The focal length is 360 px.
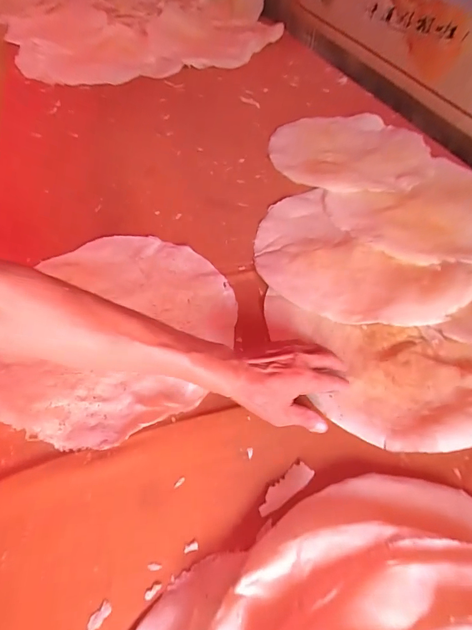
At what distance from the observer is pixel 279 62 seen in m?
1.153

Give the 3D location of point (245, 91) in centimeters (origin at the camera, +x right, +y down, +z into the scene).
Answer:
(2.8, -63.9, 103.2)

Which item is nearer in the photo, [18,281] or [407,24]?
[18,281]

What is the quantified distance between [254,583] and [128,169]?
79.8cm

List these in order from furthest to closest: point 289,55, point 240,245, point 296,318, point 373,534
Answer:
point 289,55
point 240,245
point 296,318
point 373,534

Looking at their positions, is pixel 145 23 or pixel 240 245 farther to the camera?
pixel 145 23

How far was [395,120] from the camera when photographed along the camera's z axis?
3.147ft

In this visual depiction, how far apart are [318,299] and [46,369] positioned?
1.279 feet

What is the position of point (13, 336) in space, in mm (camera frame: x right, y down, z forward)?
(-183, 18, 295)

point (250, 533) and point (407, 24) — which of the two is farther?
point (407, 24)

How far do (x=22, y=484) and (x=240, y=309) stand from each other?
34.6 centimetres

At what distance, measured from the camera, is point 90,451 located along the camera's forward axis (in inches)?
15.96

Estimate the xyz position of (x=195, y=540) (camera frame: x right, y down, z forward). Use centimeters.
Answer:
(-4.0, 22.3, 35.7)

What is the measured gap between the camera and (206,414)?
439mm

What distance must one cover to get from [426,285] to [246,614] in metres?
0.486

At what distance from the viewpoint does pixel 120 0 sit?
136.5 centimetres

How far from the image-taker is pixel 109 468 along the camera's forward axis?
390mm

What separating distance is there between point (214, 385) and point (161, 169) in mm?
590

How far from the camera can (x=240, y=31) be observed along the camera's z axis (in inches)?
52.56

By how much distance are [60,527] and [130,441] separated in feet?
0.327

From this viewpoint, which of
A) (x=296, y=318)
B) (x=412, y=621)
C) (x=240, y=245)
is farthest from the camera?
(x=240, y=245)

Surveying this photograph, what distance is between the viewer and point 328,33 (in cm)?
108.1

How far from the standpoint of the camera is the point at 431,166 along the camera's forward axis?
2.642 feet
